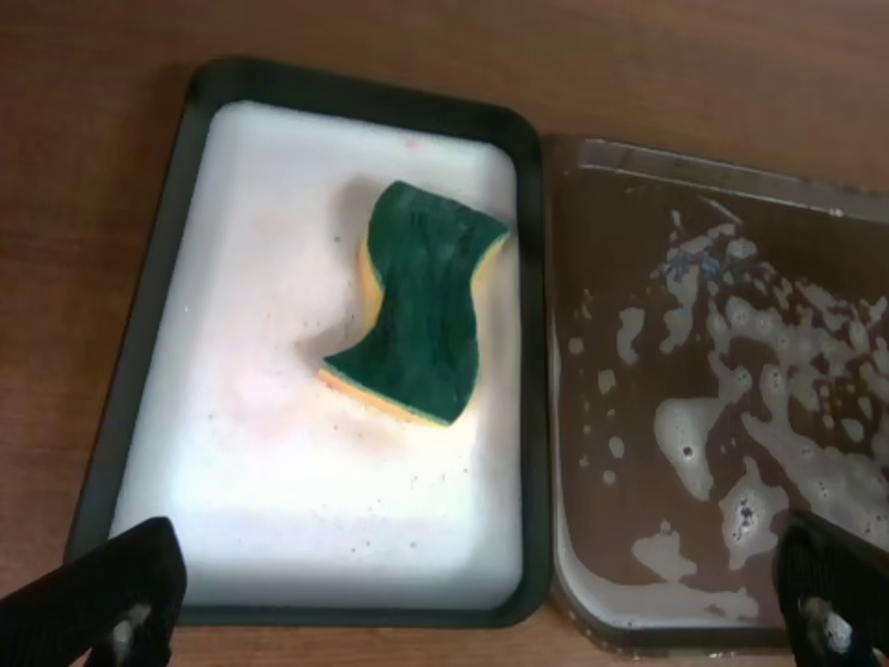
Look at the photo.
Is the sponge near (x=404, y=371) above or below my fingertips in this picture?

above

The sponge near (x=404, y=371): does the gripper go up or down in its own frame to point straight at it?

down

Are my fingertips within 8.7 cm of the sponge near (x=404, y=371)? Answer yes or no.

no

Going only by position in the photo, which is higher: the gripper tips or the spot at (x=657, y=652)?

the gripper tips

